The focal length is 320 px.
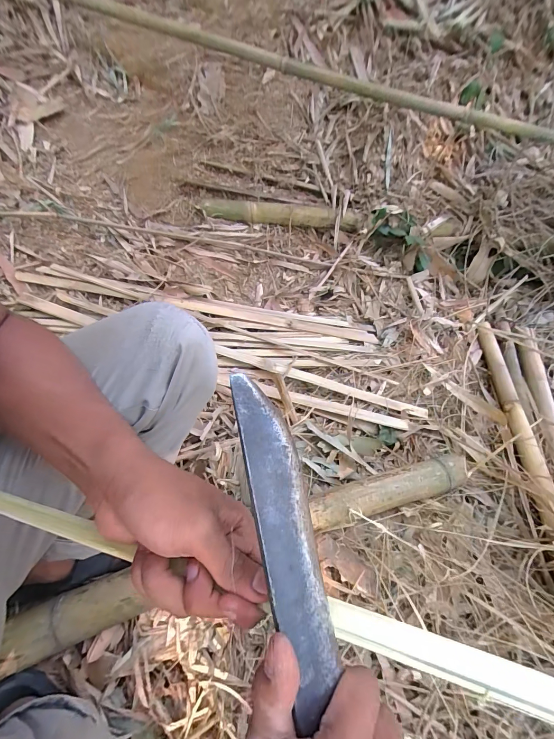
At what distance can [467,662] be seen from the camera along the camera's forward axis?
173 mm

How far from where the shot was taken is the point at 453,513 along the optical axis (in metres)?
0.618

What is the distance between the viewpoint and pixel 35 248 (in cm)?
82.8

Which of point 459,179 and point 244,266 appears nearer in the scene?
point 244,266

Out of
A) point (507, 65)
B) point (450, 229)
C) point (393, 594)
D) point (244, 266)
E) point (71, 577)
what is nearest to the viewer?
point (71, 577)

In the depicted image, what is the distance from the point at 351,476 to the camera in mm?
655

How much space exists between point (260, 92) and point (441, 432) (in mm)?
1244

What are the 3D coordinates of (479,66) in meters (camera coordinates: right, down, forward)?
(0.727, -1.085, 1.140)

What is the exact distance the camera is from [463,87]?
111.2 centimetres

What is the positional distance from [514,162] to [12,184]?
5.333 ft

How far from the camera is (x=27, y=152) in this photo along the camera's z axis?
35.93 inches

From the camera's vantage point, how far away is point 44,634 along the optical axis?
0.396m

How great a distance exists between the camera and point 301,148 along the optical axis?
43.43 inches

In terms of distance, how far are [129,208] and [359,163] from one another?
30.07 inches

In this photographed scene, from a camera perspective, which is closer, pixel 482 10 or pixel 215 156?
pixel 215 156

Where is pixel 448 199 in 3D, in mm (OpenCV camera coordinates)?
(592, -588, 1100)

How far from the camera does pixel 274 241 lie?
1.048 meters

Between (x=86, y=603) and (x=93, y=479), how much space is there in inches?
13.49

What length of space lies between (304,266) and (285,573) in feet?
3.187

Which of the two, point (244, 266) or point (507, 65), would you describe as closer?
point (244, 266)

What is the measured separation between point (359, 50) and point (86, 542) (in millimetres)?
1575

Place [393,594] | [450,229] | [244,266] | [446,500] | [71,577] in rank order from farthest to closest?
1. [450,229]
2. [244,266]
3. [446,500]
4. [393,594]
5. [71,577]

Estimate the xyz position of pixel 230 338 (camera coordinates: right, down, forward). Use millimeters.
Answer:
(-118, -80, 809)
